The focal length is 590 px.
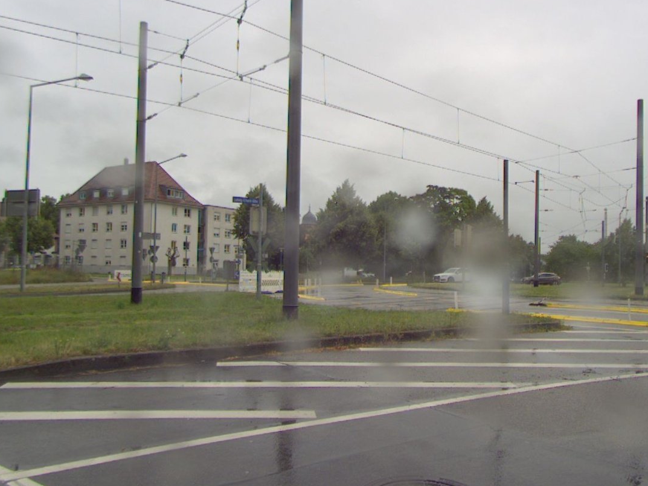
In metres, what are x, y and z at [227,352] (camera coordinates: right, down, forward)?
(-1.35, 1.47, 8.30)

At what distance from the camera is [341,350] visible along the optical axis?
919 centimetres

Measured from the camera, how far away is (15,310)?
15.3m

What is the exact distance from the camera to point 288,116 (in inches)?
495

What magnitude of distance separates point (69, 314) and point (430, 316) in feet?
27.6

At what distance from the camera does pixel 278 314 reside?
484 inches

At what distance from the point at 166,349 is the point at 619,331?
883cm

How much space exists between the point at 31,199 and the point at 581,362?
88.2 feet

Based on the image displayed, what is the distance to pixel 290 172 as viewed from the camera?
493 inches

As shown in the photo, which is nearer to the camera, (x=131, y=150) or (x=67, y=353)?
(x=67, y=353)

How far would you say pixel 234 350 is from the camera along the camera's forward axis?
831 centimetres

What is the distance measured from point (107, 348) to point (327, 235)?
64.1m

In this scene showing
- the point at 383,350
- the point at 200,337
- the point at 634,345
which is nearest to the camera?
the point at 200,337

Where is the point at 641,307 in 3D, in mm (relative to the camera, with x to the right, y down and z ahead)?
(9729, 1907, 18054)

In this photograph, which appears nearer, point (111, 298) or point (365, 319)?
point (365, 319)

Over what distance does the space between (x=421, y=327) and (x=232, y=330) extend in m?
3.54

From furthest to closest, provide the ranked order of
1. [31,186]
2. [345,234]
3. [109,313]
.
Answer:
[345,234]
[31,186]
[109,313]

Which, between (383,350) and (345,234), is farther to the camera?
(345,234)

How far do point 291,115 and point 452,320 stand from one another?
5.25m

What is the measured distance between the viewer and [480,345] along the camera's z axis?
9.49 metres

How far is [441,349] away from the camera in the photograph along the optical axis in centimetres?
894

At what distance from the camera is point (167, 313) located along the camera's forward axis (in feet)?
48.8

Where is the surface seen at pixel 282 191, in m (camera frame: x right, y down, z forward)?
(-0.88, -1.05, 12.55)
